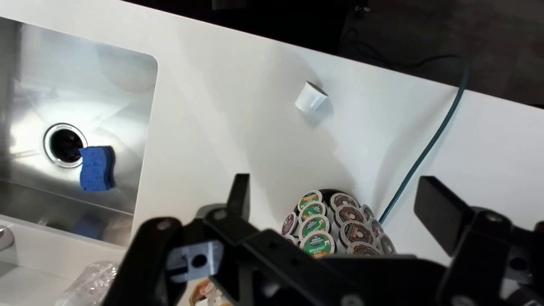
point (x=369, y=58) to the k-cup holder @ (x=349, y=216) straight line: 1129 millimetres.
further back: the k-cup holder @ (x=349, y=216) or point (x=494, y=78): Point (x=494, y=78).
lens-to-point (x=47, y=262) distance: 728 millimetres.
measured depth of point (x=34, y=141): 813 millimetres.
point (x=92, y=257) camera range: 712 millimetres.
point (x=296, y=145) camera depth: 603 millimetres.
point (x=148, y=80) camera distance: 750 millimetres.
